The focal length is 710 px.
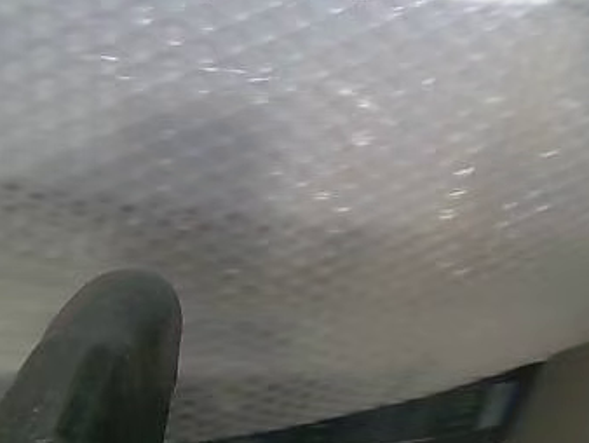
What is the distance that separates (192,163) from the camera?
0.227 metres

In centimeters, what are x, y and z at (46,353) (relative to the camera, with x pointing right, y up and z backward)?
(-2.6, -1.4, -7.4)

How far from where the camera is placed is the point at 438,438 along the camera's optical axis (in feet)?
1.540

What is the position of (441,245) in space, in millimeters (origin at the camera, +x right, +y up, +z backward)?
(58, -10, -277)

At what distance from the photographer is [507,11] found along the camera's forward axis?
0.729 ft

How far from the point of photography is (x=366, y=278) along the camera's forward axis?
0.282 meters

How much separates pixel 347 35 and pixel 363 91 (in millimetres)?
20

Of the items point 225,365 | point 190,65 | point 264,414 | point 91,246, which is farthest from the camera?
point 264,414

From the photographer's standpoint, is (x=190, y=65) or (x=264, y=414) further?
(x=264, y=414)

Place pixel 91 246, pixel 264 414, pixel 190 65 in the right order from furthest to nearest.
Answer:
pixel 264 414
pixel 91 246
pixel 190 65

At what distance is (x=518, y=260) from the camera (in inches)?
12.01

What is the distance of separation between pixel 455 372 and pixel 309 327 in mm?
117

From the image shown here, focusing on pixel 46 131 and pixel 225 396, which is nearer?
pixel 46 131

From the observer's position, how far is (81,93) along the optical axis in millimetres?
204

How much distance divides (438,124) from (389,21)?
4.3 cm

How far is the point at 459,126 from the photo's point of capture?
0.241 metres

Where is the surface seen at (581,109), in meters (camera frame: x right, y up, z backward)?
(0.107, 0.041, -0.257)

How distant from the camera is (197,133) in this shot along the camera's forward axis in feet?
0.721

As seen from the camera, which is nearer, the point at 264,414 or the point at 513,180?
the point at 513,180

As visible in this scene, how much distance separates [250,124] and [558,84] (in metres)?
0.112

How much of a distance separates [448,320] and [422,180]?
9.6cm

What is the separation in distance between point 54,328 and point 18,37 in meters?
0.133

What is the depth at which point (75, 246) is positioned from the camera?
9.43 inches
